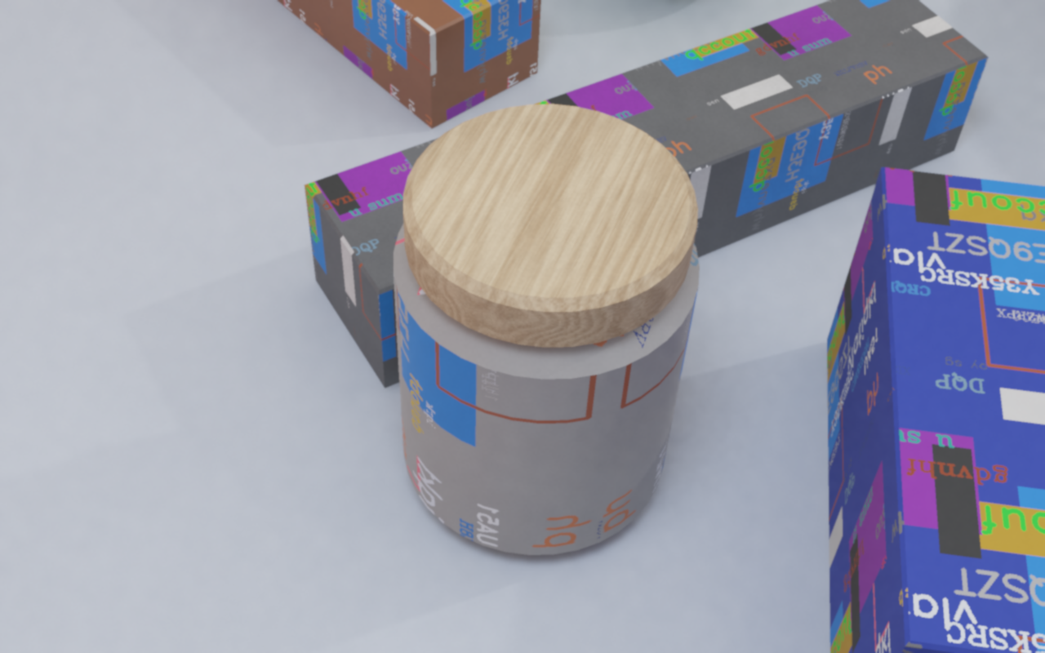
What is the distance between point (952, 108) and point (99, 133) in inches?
10.67

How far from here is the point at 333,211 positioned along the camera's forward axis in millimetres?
363

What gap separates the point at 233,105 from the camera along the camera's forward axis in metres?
0.450

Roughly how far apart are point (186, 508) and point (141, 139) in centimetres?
14.4

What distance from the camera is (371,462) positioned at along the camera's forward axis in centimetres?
35.9

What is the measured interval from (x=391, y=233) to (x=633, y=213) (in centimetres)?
9.2

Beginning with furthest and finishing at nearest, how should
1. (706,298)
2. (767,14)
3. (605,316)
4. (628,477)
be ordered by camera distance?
(767,14) > (706,298) > (628,477) > (605,316)

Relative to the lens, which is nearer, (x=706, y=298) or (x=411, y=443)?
(x=411, y=443)

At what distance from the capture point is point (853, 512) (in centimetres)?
32.0

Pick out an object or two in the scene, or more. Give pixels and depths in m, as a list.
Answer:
- jar [542,324]: 0.274 m

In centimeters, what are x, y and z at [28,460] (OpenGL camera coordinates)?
(-12.9, -3.5, -35.6)

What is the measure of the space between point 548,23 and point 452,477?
0.218 meters

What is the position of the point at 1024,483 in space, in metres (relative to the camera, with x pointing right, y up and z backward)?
(0.103, -0.032, -0.279)

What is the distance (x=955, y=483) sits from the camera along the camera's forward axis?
0.912 feet

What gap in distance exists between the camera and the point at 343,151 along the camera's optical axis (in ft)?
1.435

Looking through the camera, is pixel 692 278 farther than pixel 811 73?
No

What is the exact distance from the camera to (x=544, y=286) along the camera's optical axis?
0.273 m

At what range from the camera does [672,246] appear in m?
0.281
